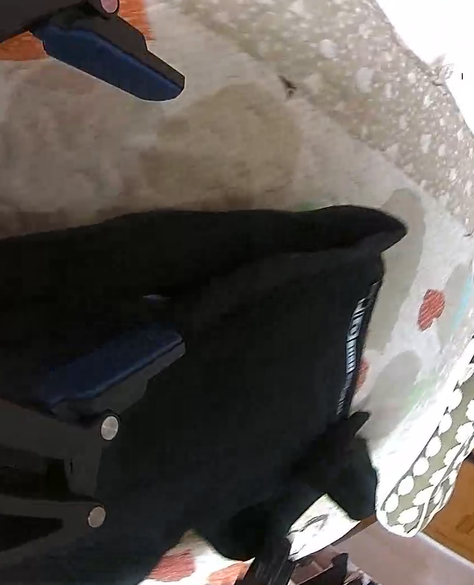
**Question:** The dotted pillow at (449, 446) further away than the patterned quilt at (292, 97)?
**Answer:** yes

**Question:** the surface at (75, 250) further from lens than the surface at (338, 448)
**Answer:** no

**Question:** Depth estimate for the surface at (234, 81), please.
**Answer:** about 146 millimeters

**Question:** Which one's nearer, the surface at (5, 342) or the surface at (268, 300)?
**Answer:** the surface at (5, 342)

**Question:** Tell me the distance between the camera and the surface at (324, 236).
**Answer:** about 167 millimeters

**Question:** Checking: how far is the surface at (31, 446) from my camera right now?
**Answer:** about 56 millimeters

